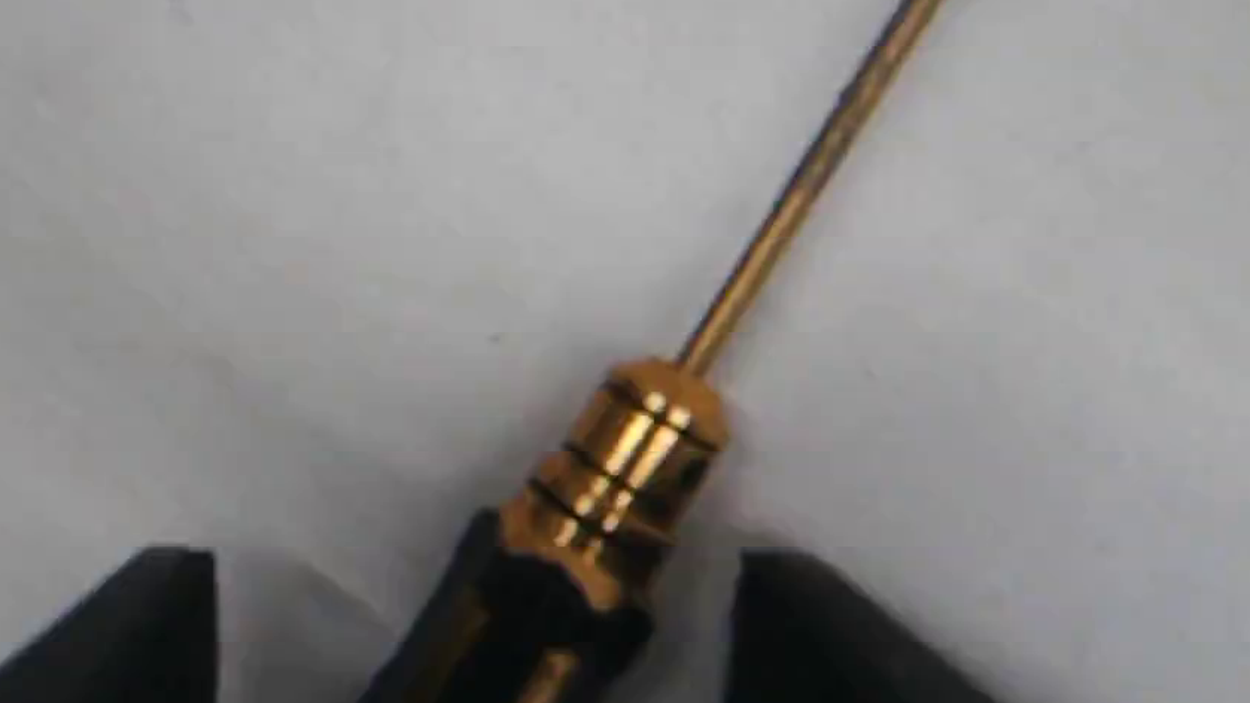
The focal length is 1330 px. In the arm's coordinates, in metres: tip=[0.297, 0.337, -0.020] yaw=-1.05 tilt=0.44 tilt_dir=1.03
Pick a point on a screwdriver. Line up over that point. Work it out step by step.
Screwdriver: at (607, 483)
Spot straight below the gripper: (477, 650)
Gap right in the image ≈ 0.012 m
Gap up in the image ≈ 0.016 m
Image right, in the arm's axes = (cos(yaw), sin(yaw)) = (cos(-1.05), sin(-1.05)) = (0.498, -0.867)
Image up, in the arm's axes = (-sin(yaw), cos(yaw)) = (0.867, 0.498)
Move = gap right × image right + gap up × image up = 0.012 × (0.498, -0.867) + 0.016 × (0.867, 0.498) = (0.020, -0.002) m
New position = tip + move = (0.297, 0.337) + (0.020, -0.002) = (0.317, 0.335) m
Distance to move = √(0.020² + (-0.002)²) = 0.02010 m
Lined up already (within 0.02 m)? 0.02010 ≥ 0.02, so no
